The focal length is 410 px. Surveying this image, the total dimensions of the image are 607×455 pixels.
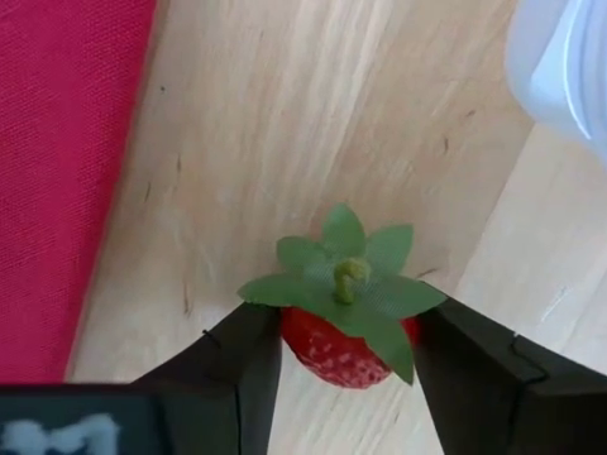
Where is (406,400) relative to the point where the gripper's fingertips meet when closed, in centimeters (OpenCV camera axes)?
(2.1, 3.4, 1.6)

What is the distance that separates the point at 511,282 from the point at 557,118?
0.047 metres

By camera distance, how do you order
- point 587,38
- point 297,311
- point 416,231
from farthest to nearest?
1. point 416,231
2. point 297,311
3. point 587,38

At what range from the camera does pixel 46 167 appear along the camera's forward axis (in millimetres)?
89

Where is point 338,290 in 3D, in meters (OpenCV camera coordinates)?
(0.007, 0.013, 0.087)

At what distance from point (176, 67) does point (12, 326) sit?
0.241 feet

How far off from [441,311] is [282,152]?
53mm

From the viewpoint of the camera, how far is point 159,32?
0.090 m

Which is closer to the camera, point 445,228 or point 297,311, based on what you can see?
point 297,311

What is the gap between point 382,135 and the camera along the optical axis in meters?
0.101

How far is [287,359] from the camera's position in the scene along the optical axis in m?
0.115

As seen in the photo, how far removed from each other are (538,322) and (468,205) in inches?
1.89

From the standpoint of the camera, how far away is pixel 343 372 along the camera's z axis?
8.7cm

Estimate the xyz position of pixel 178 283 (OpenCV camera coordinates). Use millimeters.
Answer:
(-33, 15, 108)

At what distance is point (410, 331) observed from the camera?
95mm

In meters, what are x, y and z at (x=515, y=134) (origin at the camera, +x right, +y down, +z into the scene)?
(0.055, -0.024, 0.106)

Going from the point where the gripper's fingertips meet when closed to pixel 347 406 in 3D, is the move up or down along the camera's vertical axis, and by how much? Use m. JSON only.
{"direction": "down", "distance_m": 0.035}

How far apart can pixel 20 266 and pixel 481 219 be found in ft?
0.381

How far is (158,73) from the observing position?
0.303 feet

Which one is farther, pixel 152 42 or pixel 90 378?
pixel 90 378

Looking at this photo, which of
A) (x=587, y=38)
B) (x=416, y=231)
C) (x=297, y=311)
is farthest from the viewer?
(x=416, y=231)

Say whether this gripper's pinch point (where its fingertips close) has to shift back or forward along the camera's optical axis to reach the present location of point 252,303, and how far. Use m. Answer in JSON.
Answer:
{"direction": "back", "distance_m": 0.020}

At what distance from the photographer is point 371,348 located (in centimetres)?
8.0

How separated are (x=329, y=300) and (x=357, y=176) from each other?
3.3 cm

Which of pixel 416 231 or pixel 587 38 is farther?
pixel 416 231

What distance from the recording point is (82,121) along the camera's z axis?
0.285 ft

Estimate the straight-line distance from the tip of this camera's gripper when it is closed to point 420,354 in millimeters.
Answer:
25
